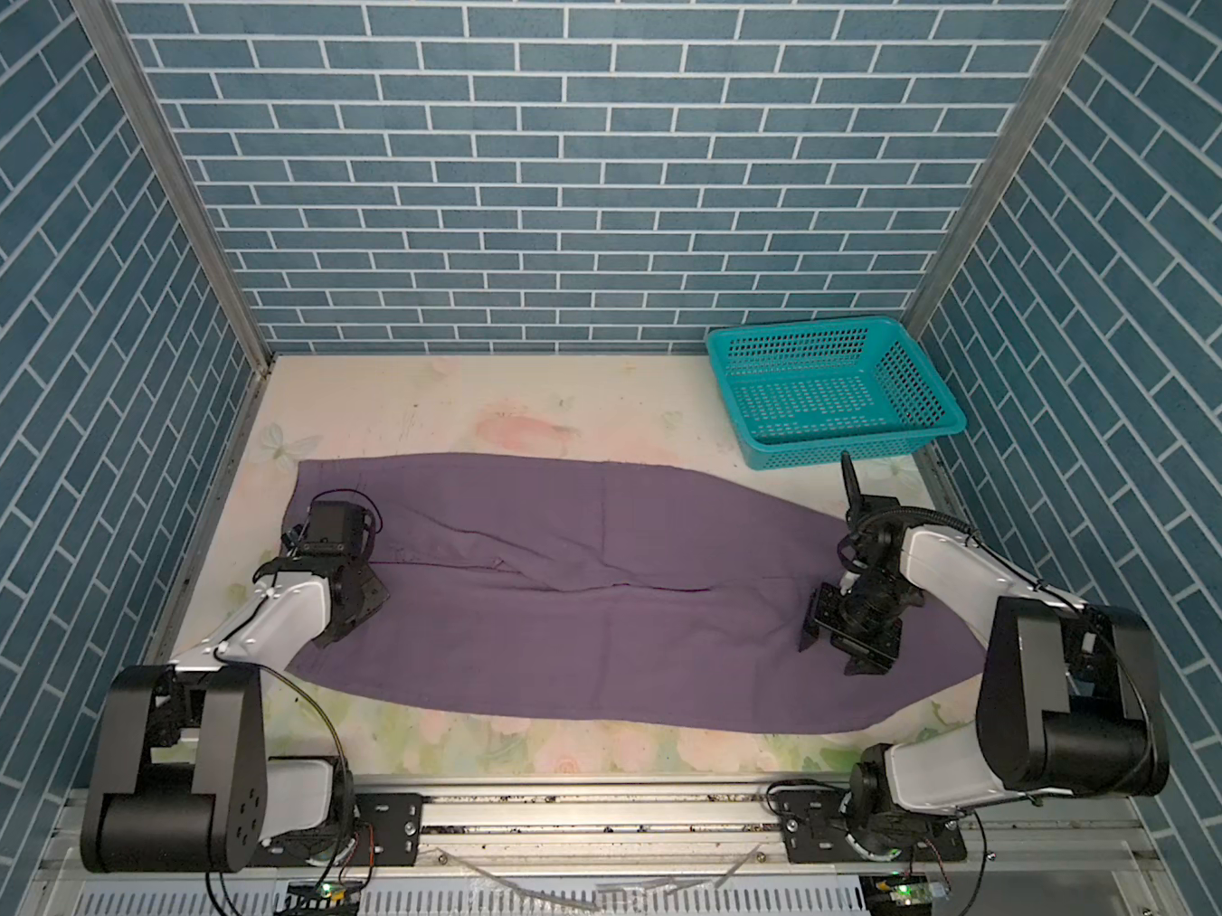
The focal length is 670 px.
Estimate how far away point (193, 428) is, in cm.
104.5
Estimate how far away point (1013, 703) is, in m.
0.459
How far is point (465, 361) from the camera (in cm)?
123.4
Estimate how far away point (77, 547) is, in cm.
78.8
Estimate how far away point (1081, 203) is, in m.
0.844
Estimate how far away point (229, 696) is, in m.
0.438
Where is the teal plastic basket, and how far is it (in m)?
(791, 392), 1.190 m
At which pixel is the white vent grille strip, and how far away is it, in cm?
(792, 899), 71.7 cm
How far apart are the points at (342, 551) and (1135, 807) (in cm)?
95.7
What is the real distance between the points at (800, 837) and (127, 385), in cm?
99.2
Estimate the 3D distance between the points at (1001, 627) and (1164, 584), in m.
0.423
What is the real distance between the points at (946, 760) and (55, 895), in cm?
91.1
